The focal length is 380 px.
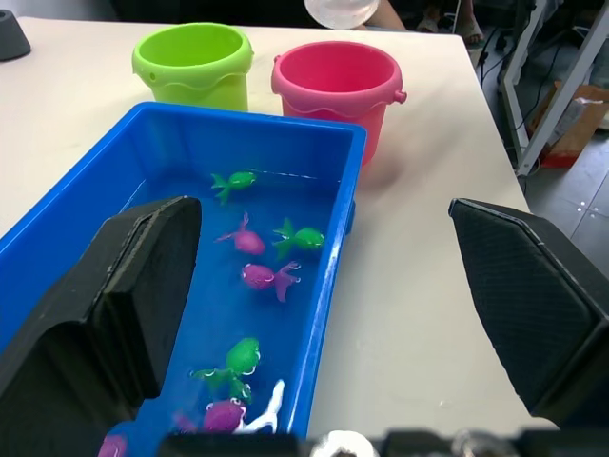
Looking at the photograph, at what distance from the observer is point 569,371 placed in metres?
0.06

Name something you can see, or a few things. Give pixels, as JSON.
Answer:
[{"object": "bare table", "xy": [419, 285]}, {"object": "green bucket", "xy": [193, 64]}, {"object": "shallow bright blue plastic tub", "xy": [334, 205]}]

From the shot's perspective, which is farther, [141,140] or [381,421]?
[141,140]

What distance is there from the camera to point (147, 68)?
0.35 m

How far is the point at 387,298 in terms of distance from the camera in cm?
27.6

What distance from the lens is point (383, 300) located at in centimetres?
27.4

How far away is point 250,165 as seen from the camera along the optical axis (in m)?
0.33

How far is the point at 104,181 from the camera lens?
0.942ft

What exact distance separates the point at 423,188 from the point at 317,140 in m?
0.13

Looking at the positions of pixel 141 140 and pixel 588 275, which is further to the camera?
pixel 141 140

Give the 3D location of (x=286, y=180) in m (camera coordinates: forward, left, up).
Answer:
(0.333, 0.013, 0.037)

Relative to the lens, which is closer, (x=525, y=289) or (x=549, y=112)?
(x=525, y=289)

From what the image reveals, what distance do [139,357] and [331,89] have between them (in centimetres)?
38.1

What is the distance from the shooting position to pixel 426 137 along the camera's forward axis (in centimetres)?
43.2

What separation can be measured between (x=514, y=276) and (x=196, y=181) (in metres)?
0.32

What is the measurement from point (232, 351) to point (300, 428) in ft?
0.28

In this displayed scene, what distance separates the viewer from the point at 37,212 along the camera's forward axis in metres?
0.23

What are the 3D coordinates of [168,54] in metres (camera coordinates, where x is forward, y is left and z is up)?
(0.416, 0.147, 0.186)
